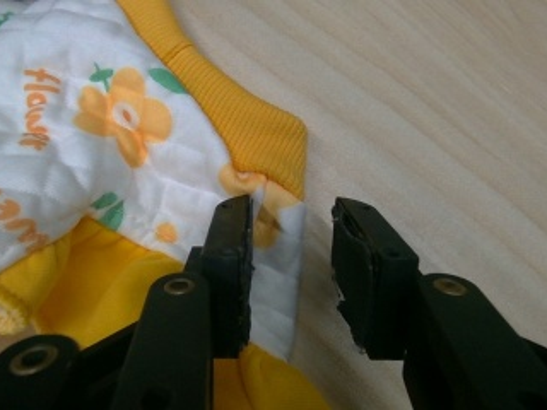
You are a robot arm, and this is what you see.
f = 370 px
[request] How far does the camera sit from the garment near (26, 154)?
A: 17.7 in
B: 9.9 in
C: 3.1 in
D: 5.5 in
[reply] C: 3.1 in
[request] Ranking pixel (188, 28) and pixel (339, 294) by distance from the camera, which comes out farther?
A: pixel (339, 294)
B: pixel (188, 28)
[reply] B: pixel (188, 28)
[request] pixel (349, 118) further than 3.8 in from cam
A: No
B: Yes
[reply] B: Yes
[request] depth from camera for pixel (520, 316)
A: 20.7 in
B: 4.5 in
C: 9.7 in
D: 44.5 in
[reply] B: 4.5 in
